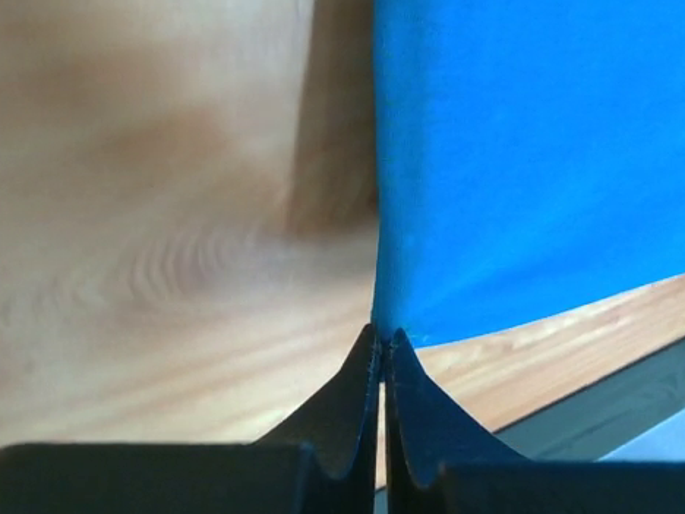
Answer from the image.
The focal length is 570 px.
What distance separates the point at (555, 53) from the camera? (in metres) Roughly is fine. 0.12 metres
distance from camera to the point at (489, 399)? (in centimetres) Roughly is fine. 27 centimetres
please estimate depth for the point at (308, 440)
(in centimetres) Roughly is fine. 8 centimetres
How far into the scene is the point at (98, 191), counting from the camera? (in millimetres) 117 millimetres
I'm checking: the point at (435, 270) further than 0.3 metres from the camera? no
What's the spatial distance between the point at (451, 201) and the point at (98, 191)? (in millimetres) 76 millimetres
